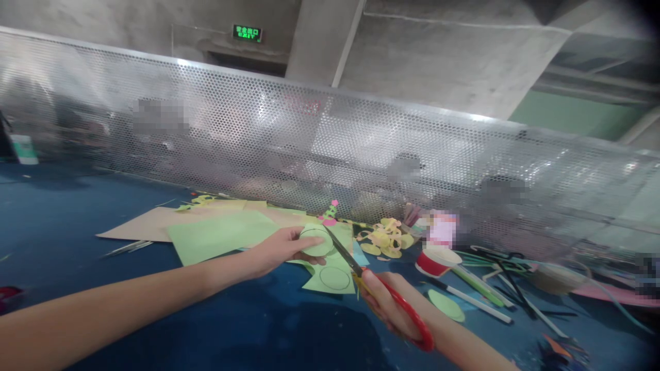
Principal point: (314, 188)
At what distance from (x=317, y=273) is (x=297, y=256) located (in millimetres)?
81

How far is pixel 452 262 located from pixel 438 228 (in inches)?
6.62

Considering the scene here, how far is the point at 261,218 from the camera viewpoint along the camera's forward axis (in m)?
0.463

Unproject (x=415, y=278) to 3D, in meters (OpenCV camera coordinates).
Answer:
(0.220, 0.262, 0.356)

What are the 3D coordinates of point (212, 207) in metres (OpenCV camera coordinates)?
(-0.294, 0.077, 0.467)

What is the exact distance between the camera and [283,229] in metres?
0.265

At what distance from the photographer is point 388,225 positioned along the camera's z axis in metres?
0.399

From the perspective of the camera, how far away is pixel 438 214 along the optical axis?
484mm

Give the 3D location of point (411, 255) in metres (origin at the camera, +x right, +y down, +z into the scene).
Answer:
(0.268, 0.249, 0.451)

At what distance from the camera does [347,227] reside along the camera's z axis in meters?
0.504

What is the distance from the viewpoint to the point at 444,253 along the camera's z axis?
1.204 ft

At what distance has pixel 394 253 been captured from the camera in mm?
410

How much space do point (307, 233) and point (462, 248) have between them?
55.1 centimetres

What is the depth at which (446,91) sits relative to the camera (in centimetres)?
160.2

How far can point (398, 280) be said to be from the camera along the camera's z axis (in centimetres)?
22.1
